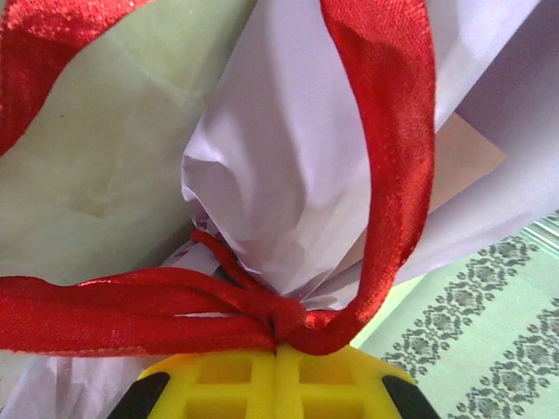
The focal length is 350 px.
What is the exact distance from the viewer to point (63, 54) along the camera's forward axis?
0.223ft

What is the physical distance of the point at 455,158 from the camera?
0.080 metres

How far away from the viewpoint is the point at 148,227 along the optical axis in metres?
0.112

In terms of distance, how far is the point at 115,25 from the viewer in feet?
0.235

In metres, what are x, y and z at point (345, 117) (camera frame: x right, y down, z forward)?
(0.014, -0.019, 0.069)

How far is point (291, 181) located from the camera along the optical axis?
7.5cm

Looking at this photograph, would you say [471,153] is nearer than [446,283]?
Yes

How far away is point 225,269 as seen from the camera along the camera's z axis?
0.302ft

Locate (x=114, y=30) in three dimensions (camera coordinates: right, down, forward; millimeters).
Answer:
(-34, -39, 72)

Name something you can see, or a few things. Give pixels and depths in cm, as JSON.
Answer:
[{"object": "thin paper", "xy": [279, 175], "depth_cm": 7.7}, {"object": "ribbon", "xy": [397, 157], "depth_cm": 5.8}]

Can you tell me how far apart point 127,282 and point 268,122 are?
4.8 cm

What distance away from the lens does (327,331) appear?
0.074 meters

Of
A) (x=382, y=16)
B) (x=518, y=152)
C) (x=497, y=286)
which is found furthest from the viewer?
(x=497, y=286)

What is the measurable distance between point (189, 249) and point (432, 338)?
2.117ft

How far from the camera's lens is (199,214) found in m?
0.100

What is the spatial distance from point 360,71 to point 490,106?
41mm

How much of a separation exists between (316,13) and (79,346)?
3.09 inches

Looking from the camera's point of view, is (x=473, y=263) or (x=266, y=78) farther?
(x=473, y=263)
